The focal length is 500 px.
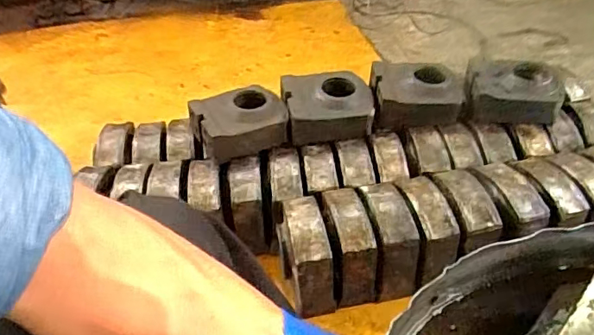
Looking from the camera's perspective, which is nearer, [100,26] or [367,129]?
[367,129]

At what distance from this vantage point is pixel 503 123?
1.082 m

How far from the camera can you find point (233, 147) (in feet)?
3.408

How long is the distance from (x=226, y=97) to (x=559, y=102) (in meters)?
0.707

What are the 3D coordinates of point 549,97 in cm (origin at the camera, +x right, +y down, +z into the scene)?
(53.2, -14.8, 106.4)

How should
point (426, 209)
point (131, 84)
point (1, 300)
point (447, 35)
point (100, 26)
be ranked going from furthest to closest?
point (100, 26) > point (447, 35) > point (131, 84) > point (426, 209) > point (1, 300)

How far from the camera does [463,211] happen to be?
2.946ft

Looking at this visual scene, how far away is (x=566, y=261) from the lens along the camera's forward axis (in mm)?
566

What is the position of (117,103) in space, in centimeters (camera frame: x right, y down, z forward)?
(-56.7, -20.4, 159.7)

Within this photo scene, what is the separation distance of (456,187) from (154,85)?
1.084 meters

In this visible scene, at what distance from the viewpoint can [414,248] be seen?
87.8 centimetres

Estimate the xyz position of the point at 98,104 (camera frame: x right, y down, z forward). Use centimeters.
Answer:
(-63.5, -20.3, 161.7)

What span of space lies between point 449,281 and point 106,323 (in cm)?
35.4

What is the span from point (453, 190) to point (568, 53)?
111.2 cm

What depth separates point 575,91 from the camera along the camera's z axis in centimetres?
118.5

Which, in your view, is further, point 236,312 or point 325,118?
point 325,118

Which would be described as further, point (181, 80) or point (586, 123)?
point (181, 80)

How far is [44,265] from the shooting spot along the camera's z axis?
283 mm

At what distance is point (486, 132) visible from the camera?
1.077 metres

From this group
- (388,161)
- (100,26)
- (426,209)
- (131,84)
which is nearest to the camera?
(426,209)

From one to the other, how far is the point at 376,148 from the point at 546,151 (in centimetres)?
35.6

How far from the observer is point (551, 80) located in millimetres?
1075

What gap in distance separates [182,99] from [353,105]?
0.726 meters
